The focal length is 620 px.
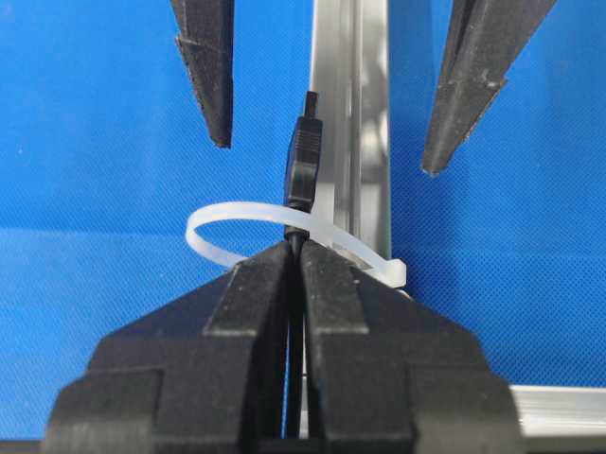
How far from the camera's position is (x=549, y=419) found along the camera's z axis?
0.582ft

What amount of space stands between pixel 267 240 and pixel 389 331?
149 millimetres

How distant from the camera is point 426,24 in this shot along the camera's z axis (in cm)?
27.4

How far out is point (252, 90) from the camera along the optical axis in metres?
0.264

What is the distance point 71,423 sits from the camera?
0.066 m

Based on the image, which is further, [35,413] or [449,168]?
[449,168]

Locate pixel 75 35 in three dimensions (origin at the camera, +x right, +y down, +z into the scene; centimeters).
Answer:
(-10.2, -9.2, 28.1)

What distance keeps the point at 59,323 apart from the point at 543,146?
19.8 centimetres

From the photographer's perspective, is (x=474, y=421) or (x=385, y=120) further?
(x=385, y=120)

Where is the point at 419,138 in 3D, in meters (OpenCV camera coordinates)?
(0.049, -0.039, 0.250)

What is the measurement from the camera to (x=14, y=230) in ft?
0.788

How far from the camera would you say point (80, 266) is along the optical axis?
0.233 meters

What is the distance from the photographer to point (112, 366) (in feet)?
0.249

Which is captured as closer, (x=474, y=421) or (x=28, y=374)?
(x=474, y=421)

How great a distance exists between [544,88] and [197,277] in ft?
0.535

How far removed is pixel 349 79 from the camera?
0.234m

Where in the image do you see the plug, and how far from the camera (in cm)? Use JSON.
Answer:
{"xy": [303, 165], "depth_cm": 16.8}

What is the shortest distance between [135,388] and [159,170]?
18.7 centimetres
